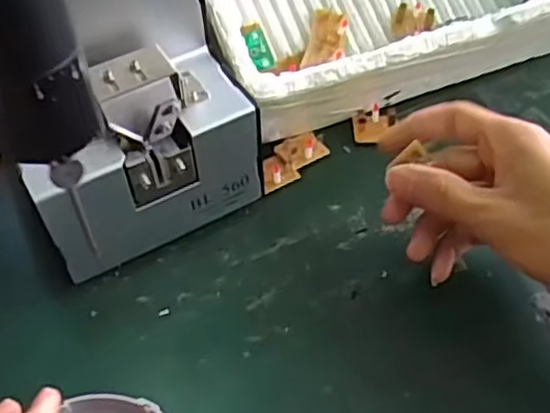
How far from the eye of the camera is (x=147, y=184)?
34.6cm

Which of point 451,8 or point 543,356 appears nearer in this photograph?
point 543,356

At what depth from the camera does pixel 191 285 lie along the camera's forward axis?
0.376 meters

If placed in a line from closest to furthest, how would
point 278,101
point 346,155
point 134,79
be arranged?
1. point 134,79
2. point 278,101
3. point 346,155

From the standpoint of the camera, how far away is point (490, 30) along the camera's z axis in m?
0.406

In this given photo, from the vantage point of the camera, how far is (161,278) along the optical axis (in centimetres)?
38.0

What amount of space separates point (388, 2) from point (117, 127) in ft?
0.774

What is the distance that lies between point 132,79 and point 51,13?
5.89 inches

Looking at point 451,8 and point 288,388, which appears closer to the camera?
point 288,388

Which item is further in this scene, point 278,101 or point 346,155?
point 346,155

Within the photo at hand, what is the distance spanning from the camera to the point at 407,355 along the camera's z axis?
0.347m

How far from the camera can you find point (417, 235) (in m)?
0.354

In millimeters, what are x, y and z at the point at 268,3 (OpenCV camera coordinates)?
(-5, -141, 465)

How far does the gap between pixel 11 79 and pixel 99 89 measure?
5.67 inches

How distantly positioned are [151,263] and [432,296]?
0.162 metres

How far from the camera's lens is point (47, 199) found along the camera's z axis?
0.322m

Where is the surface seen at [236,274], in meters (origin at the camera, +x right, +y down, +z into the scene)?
(-0.022, 0.039, 0.379)

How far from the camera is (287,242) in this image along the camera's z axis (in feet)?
1.283

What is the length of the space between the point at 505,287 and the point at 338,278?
9.2 centimetres

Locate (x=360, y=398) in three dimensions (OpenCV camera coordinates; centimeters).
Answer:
(4.3, 9.5, 32.8)

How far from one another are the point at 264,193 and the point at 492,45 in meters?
0.173

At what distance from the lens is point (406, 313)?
1.186 ft

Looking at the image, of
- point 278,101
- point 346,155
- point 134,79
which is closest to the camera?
point 134,79
